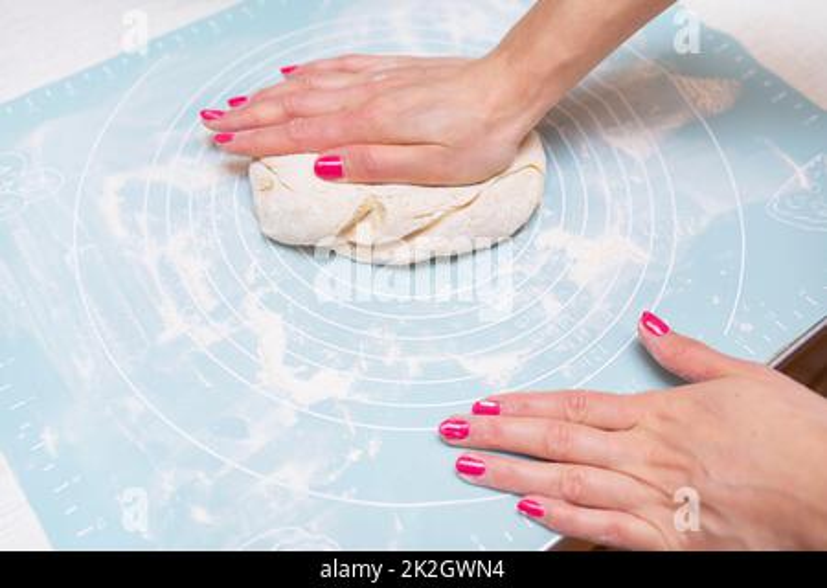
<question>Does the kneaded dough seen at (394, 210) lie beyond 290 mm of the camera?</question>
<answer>Yes.</answer>
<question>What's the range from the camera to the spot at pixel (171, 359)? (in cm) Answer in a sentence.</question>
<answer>From the lens, the spot at pixel (171, 359) is about 66.0 cm away.</answer>
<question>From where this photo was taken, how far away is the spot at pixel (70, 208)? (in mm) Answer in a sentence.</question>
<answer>The spot at pixel (70, 208) appears at a camera distance of 710 mm.</answer>
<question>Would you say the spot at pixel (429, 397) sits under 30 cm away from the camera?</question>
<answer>No.</answer>
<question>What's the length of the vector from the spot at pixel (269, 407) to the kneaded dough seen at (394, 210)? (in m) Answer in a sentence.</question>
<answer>The spot at pixel (269, 407) and the kneaded dough seen at (394, 210) sit about 0.124 m from each other.</answer>
